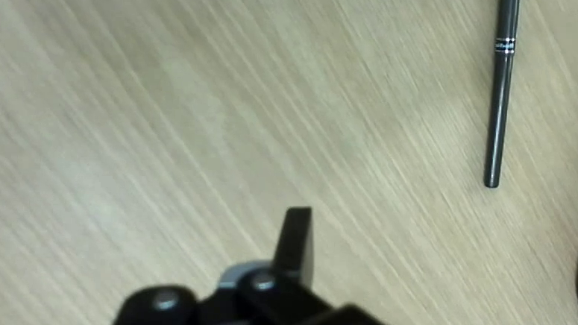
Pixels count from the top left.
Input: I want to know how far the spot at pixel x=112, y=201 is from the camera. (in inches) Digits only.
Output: 12
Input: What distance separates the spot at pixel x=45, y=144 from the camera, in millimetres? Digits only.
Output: 301
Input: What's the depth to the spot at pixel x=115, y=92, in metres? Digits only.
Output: 0.30
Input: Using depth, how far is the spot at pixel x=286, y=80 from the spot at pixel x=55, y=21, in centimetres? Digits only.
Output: 12
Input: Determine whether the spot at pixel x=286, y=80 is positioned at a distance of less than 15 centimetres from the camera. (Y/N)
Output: N
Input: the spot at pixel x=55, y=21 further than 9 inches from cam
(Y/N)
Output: Y
